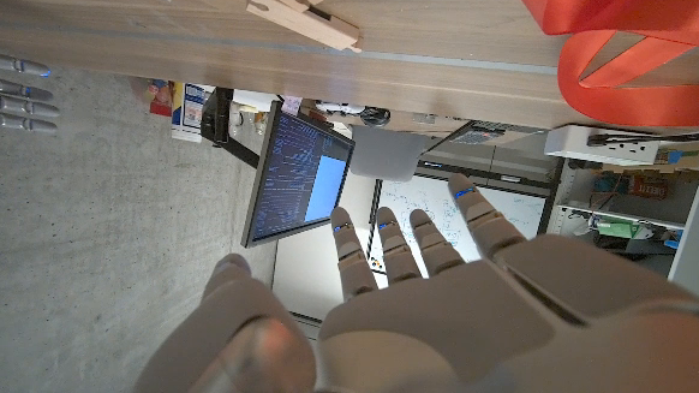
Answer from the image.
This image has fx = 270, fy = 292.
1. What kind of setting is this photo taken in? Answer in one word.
Workspace
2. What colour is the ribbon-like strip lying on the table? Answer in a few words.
Bright red-orange
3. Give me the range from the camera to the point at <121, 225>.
103.1 centimeters, roughly.
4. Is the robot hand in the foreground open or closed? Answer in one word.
Open
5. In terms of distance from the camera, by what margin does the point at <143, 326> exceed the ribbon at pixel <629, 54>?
Approximately 93.4 centimeters.
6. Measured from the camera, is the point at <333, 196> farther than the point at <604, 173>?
no
